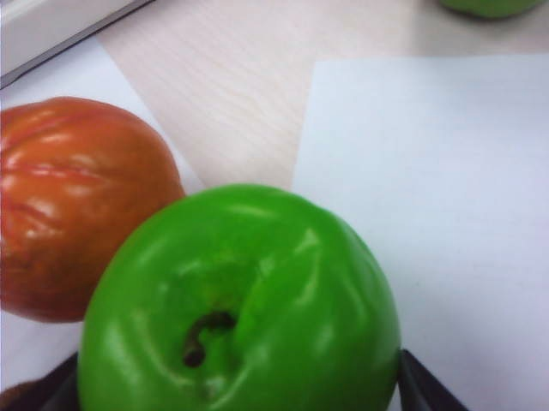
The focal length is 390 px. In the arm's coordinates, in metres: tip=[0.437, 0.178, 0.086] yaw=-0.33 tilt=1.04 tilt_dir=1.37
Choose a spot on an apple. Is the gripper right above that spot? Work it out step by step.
Apple: pixel (240, 300)
Going straight down, the gripper lands at: (243, 355)
Offset right in the image ≈ 0.004 m
Offset up in the image ≈ 0.009 m
Image right, in the arm's axes = (cos(yaw), sin(yaw)) = (cos(-0.33), sin(-0.33)) = (0.946, -0.324)
Image up, in the arm's axes = (-sin(yaw), cos(yaw)) = (0.324, 0.946)
Move = offset right × image right + offset up × image up = 0.004 × (0.946, -0.324) + 0.009 × (0.324, 0.946) = (0.007, 0.007) m
Goal = tip + move = (0.437, 0.178) + (0.007, 0.007) = (0.444, 0.185) m
Length of the move = √(0.007² + 0.007²) = 0.010 m
Lined up (within 0.02 m)? 0.010 < 0.02, so yes
